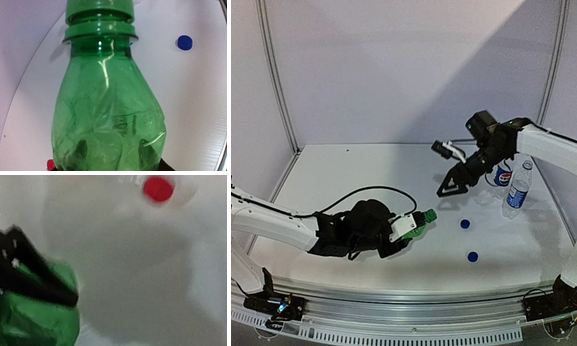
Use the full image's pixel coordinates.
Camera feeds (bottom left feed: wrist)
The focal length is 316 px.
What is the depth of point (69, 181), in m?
0.422
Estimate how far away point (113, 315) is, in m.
0.337
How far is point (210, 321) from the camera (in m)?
0.295
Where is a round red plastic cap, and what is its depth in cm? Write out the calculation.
Pixel: (159, 188)
Edge pixels: (147, 180), (170, 197)
Apparent size = sqrt((170 - 147)**2 + (197 - 180)**2) = 29 px
Actual size ~ 3.0 cm
Distance = focal length * actual size / apparent size = 316 * 3.0 / 29 = 32.7 cm
